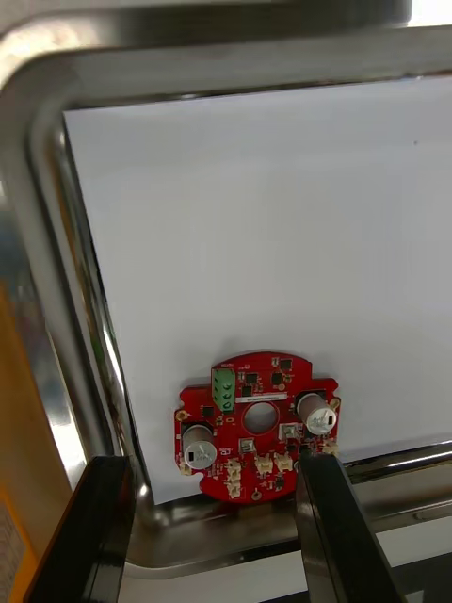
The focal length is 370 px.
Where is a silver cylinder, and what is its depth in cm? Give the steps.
Position in the image: (198, 447)
Edges: (199, 425), (199, 469)
Span in pixels = 469 − 425 = 44 px
Actual span ≈ 2.1 cm
Depth = focal length × actual span / span in pixels = 370 × 2.1 / 44 = 17.7 cm
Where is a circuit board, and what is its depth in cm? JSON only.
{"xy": [242, 453], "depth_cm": 20.1}
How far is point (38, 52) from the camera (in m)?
0.111
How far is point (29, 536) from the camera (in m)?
0.211
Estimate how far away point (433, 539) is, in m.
0.280
